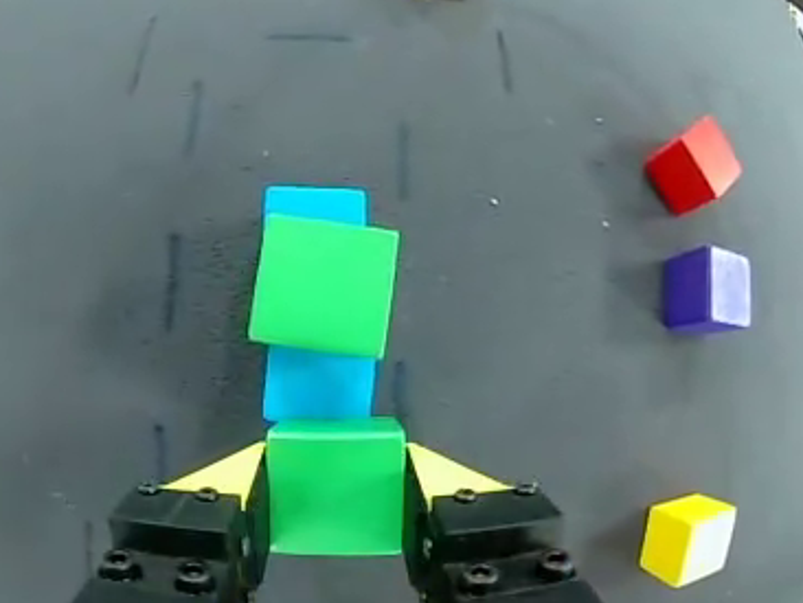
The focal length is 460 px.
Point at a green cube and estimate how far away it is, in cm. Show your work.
Location: (325, 277)
Edges: (258, 277), (391, 296)
Size in the image = √((391 - 258)² + (296 - 277)²) = 134 px
Physical size ≈ 3.0 cm
Depth = focal length · physical size / size in the image = 460 · 3.0 / 134 = 10.3 cm
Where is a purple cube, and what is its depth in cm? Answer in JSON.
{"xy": [705, 277], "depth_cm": 13.7}
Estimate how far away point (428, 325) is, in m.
0.159
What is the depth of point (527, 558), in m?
0.060
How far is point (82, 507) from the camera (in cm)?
14.4
